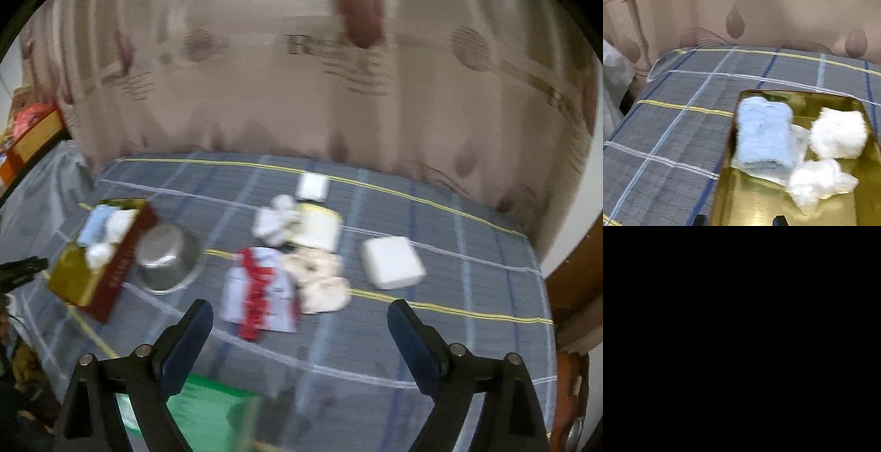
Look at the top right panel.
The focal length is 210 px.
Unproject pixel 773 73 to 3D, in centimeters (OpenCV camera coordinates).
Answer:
(6.1, -7.8, 40.9)

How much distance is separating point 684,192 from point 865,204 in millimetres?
216

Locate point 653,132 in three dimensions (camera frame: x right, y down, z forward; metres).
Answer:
(-0.140, 0.027, 0.316)

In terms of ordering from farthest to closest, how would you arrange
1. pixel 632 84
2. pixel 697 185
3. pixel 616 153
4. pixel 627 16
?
pixel 632 84
pixel 627 16
pixel 616 153
pixel 697 185

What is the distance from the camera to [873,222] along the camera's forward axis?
168 mm

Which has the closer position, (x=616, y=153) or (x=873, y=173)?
(x=873, y=173)

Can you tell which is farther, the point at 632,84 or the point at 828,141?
the point at 632,84

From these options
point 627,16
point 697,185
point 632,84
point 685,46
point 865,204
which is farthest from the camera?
point 632,84

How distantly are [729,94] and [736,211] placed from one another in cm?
21.4

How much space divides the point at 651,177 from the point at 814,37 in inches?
17.11

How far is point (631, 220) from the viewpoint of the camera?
0.205m

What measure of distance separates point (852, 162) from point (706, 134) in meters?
0.207

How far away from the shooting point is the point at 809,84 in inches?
14.88

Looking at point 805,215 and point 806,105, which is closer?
point 805,215

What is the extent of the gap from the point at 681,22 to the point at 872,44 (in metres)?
0.461

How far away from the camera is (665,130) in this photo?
31.8 cm

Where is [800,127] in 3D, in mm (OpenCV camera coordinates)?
(83, 19, 291)

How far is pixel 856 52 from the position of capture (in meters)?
0.426

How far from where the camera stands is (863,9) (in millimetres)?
356

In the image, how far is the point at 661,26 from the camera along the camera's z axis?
0.479 meters

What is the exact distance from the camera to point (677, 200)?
225 mm

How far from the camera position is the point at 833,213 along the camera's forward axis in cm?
19.8

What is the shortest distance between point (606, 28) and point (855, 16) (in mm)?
731
